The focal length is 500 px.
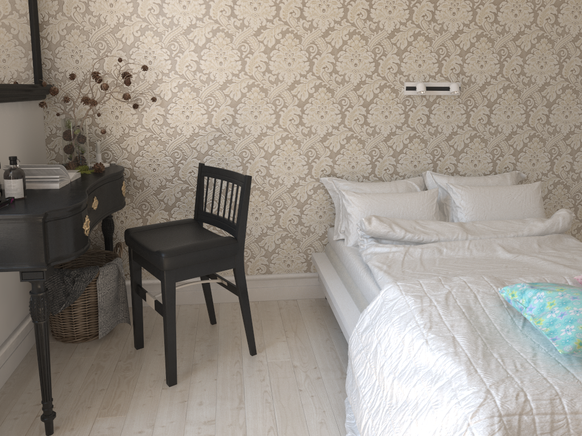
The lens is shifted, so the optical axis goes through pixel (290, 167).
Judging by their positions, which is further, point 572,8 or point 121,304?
point 572,8

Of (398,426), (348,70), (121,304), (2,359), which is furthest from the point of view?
(348,70)

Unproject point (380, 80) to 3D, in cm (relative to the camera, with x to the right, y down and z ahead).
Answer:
(50, -49, 282)

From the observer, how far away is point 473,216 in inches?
104

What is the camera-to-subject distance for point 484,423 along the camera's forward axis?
1.16 metres

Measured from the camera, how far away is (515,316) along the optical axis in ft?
5.31

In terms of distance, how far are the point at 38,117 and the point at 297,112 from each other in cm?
135

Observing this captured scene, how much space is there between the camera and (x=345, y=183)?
2794 mm

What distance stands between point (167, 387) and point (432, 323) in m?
1.17

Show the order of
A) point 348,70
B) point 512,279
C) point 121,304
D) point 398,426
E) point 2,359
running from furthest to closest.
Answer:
point 348,70 → point 121,304 → point 2,359 → point 512,279 → point 398,426

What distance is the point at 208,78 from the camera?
8.87ft

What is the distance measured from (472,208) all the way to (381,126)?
2.19ft

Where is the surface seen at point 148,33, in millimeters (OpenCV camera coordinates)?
(-749, -702, 2629)

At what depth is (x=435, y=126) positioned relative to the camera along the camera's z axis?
2.91 meters

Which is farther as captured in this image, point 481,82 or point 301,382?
point 481,82

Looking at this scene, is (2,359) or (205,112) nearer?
(2,359)

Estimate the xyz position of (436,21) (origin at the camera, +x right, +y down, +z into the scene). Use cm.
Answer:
(81, -82, 281)

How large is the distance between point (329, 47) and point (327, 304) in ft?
4.78

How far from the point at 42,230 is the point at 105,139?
1108mm

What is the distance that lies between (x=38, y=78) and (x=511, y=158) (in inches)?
105

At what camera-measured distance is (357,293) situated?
88.2 inches

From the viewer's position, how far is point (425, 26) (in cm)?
281

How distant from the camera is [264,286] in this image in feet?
9.58
